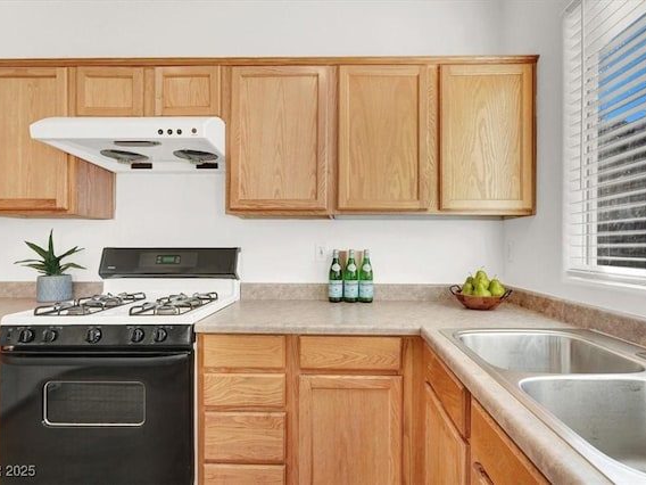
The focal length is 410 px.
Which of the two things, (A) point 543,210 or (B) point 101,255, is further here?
(B) point 101,255

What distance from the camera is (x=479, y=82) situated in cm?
195

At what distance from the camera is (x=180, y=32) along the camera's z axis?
7.97 feet

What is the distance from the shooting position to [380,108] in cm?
197

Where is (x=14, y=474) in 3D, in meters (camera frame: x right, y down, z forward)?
(-1.21, 0.91, 1.65)

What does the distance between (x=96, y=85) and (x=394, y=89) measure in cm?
146

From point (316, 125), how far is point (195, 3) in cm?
117

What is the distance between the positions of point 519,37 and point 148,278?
236 centimetres

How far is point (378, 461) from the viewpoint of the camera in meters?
1.62

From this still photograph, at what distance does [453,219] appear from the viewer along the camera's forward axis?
2.31 meters

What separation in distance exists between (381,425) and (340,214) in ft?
3.28

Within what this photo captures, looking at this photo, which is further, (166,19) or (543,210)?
(166,19)

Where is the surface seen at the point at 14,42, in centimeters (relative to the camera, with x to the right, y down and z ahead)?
(-180, -117, 246)

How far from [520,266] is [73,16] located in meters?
2.89

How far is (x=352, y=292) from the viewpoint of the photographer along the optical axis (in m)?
2.19

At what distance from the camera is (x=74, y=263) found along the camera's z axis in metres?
2.39

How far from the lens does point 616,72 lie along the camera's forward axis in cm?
144

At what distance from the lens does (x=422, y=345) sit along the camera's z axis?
1.62 m

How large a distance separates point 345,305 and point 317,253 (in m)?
0.37

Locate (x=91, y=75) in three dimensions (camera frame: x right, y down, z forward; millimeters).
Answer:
(-1137, -819, 2058)

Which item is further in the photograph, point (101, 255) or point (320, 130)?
point (101, 255)
